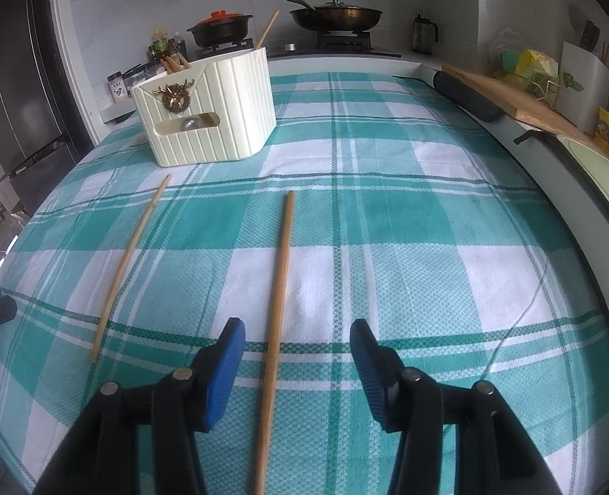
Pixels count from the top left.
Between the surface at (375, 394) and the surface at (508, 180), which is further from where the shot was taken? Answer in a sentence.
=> Between the surface at (375, 394) and the surface at (508, 180), the one that lies farther from the camera is the surface at (508, 180).
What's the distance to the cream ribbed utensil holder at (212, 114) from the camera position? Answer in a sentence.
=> The cream ribbed utensil holder at (212, 114) sits 25.0 cm from the camera.
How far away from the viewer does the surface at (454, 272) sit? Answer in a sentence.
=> The depth of the surface at (454, 272) is 16.7 cm.
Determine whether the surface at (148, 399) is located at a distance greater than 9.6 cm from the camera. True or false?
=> False.
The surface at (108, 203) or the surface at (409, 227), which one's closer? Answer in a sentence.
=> In the comparison between the surface at (409, 227) and the surface at (108, 203), the closer to the camera is the surface at (409, 227).
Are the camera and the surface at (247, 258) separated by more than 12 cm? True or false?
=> True.
